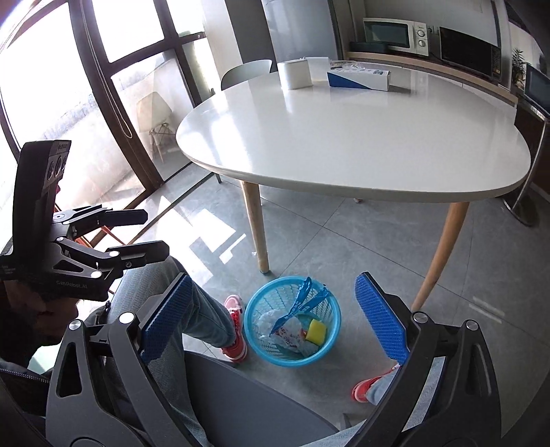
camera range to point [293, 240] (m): 1.031
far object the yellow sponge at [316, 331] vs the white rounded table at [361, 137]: yellow sponge
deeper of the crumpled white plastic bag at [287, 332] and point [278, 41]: point [278, 41]
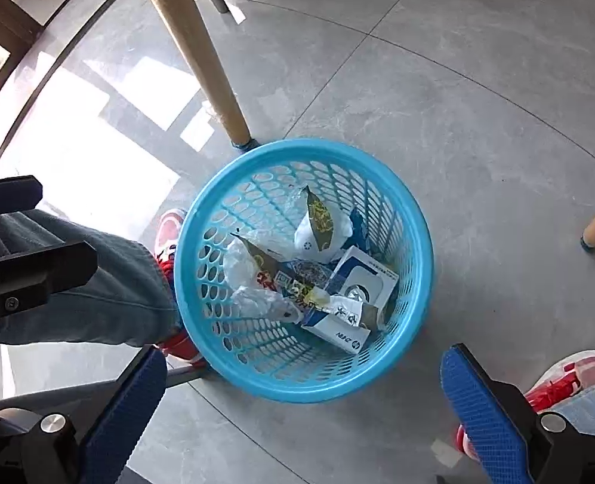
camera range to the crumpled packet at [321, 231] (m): 0.454
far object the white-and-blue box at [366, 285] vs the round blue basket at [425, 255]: white-and-blue box
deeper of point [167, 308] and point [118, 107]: point [118, 107]
